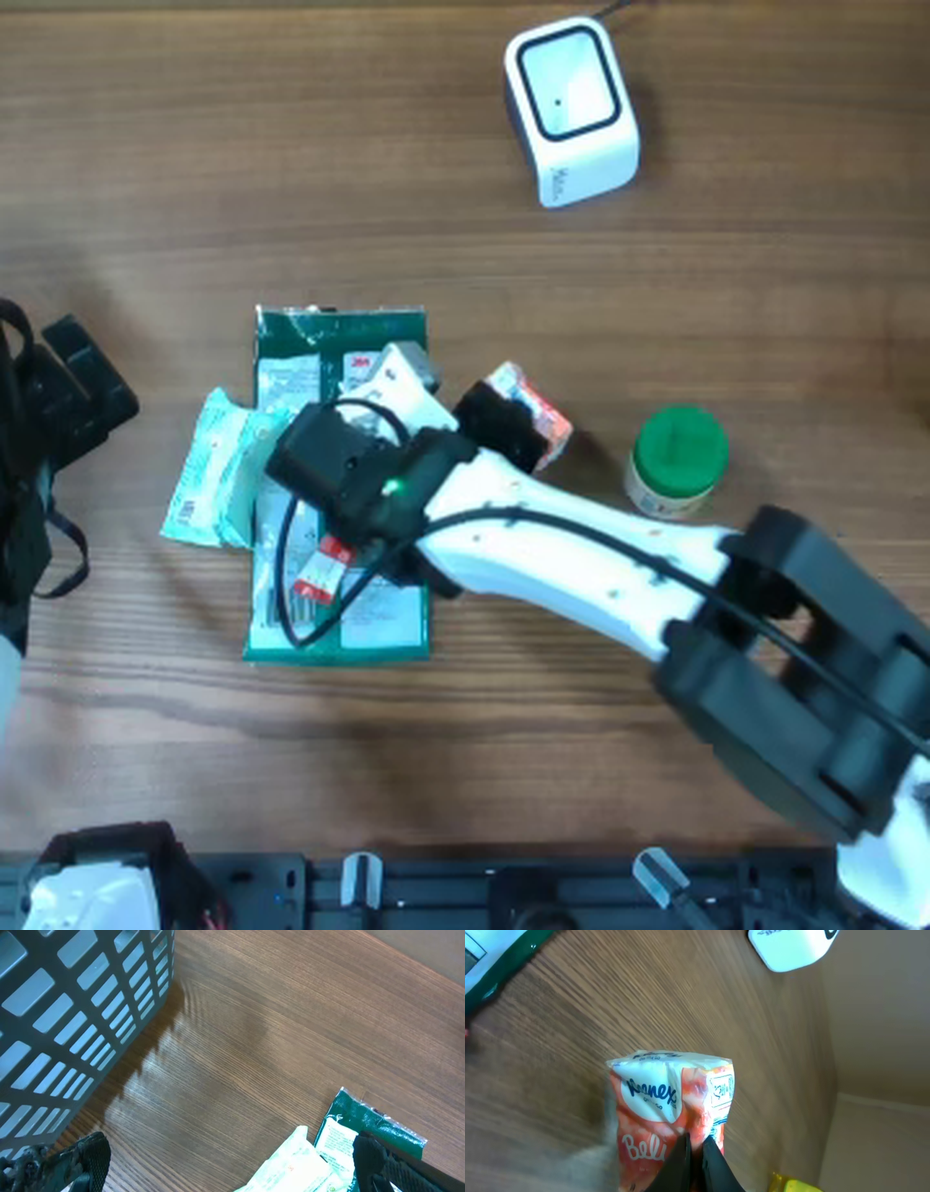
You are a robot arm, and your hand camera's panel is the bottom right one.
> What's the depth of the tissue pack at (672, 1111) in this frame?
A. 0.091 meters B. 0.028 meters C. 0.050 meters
A. 0.091 meters
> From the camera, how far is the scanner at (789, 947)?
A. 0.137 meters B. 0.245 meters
B. 0.245 meters
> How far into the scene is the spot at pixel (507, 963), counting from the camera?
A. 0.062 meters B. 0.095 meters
B. 0.095 meters
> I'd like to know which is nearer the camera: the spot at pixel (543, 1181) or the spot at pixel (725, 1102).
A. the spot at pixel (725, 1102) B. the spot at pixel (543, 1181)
A. the spot at pixel (725, 1102)
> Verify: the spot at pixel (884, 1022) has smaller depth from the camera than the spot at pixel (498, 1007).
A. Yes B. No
B. No
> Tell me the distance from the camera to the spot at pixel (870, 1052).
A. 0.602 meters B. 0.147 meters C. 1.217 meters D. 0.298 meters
A. 0.602 meters
